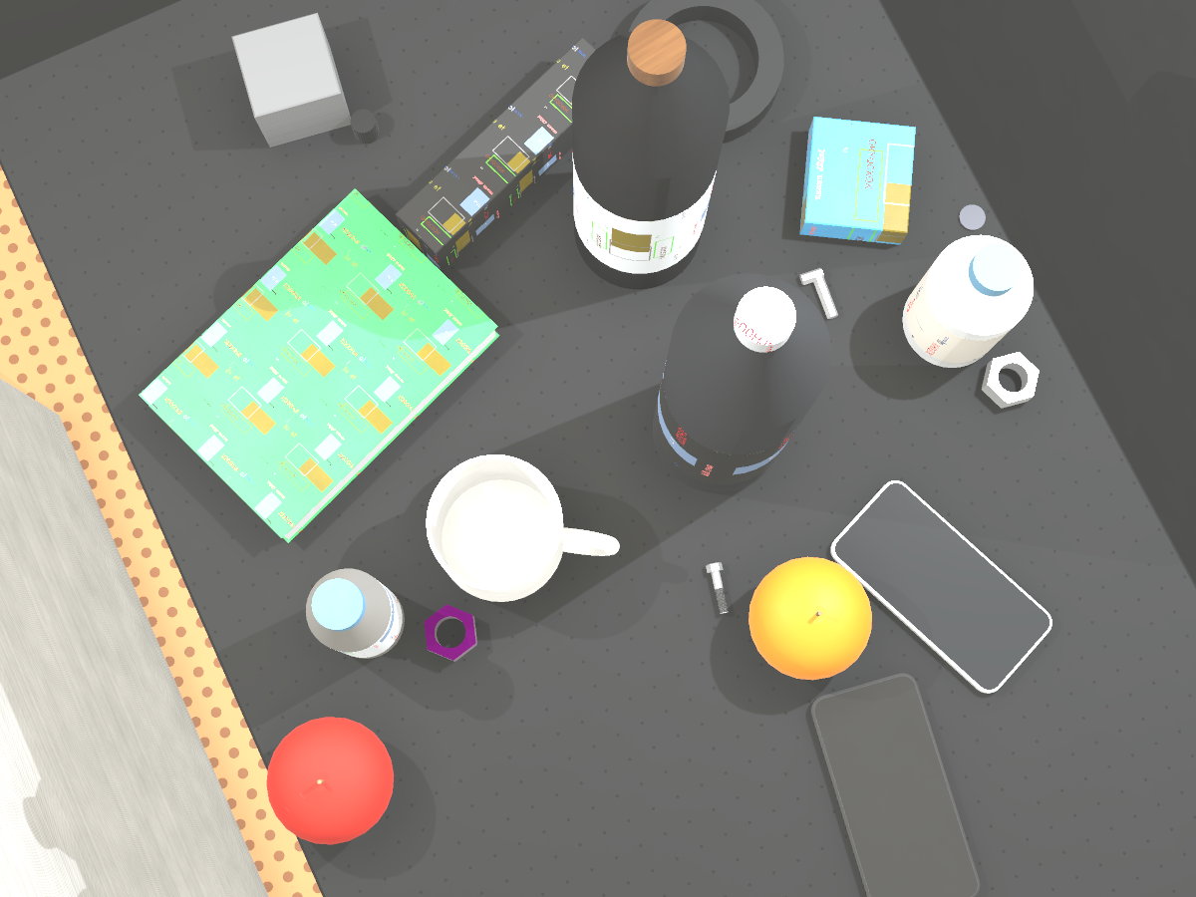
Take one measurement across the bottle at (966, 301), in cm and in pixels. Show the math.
Actual span ≈ 6.2 cm
Edge pixels: (931, 266), (1002, 336)
Span in pixels = √((1002 − 931)² + (336 − 266)²) = 100 px
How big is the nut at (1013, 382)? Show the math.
Actual span ≈ 3.7 cm
Edge pixels: (990, 361), (1030, 398)
Span in pixels = √((1030 − 990)² + (398 − 361)²) = 54 px
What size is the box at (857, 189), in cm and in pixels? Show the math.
Actual span ≈ 8.1 cm
Edge pixels: (853, 239), (863, 122)
Span in pixels = √((863 − 853)² + (239 − 122)²) = 117 px
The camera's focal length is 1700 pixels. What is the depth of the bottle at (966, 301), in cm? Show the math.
Depth = focal length × actual span / span in pixels = 1700 × 6.2 / 100 = 105.4 cm
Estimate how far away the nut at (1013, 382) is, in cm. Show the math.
Depth = focal length × actual span / span in pixels = 1700 × 3.7 / 54 = 116.5 cm
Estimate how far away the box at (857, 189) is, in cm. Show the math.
Depth = focal length × actual span / span in pixels = 1700 × 8.1 / 117 = 117.7 cm
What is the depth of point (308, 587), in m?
1.132
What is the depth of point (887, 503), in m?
1.136
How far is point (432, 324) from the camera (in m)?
1.135
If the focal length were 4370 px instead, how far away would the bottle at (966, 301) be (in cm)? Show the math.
Depth = focal length × actual span / span in pixels = 4370 × 6.2 / 100 = 270.9 cm
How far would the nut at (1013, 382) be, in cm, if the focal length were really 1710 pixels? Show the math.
Depth = focal length × actual span / span in pixels = 1710 × 3.7 / 54 = 117.2 cm
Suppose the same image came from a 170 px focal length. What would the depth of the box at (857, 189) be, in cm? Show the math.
Depth = focal length × actual span / span in pixels = 170 × 8.1 / 117 = 11.8 cm
